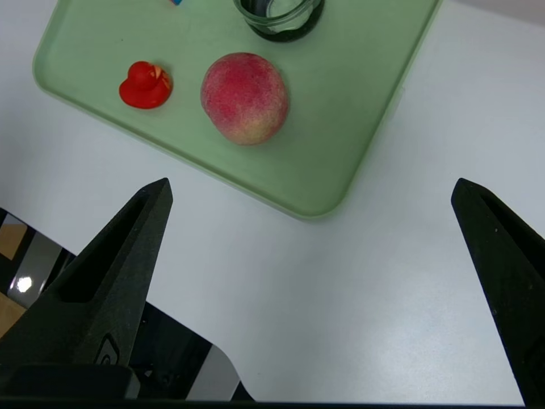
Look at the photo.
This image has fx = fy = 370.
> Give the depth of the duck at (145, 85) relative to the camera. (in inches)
14
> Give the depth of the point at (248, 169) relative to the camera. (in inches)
14
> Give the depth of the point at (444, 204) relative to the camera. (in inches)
12
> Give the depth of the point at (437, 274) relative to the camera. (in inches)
12
